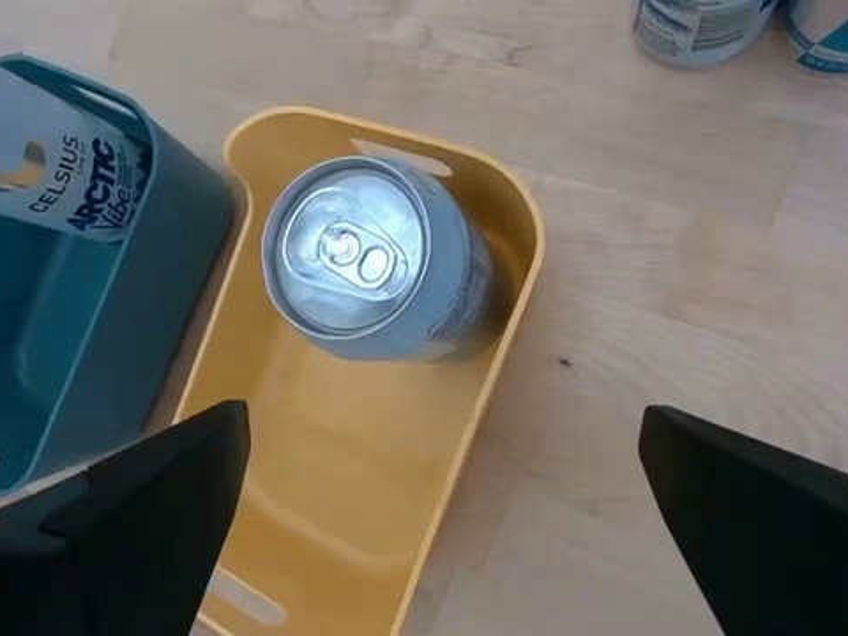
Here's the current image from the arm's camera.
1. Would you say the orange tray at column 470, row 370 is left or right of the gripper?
right
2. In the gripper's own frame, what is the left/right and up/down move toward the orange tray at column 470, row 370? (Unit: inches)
right: 1.1 inches / down: 2.5 inches
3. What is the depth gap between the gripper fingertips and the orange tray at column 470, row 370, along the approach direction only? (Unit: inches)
6.0 inches
